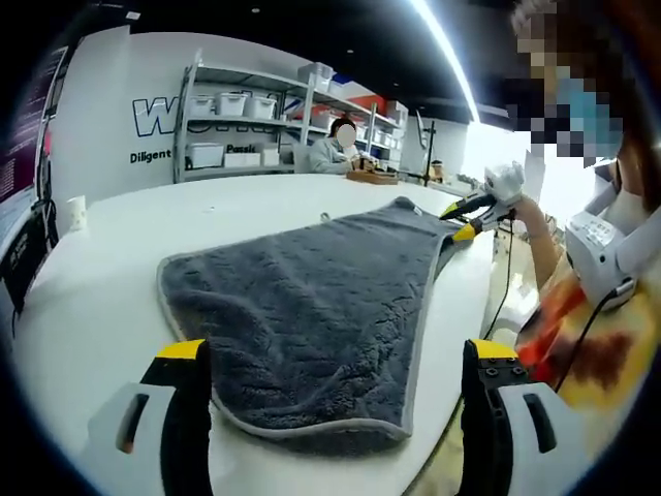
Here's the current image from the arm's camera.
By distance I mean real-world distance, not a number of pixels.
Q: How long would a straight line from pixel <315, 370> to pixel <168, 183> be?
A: 2.76m
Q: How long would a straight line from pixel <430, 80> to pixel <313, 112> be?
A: 2.51m
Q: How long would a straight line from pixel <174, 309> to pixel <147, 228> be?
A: 0.30m
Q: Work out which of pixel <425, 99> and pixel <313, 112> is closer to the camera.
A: pixel <313, 112>
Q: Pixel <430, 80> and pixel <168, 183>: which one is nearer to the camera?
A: pixel <168, 183>
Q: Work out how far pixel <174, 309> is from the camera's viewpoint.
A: 0.16m
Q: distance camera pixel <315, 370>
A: 0.14m
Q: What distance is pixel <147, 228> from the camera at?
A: 0.33m
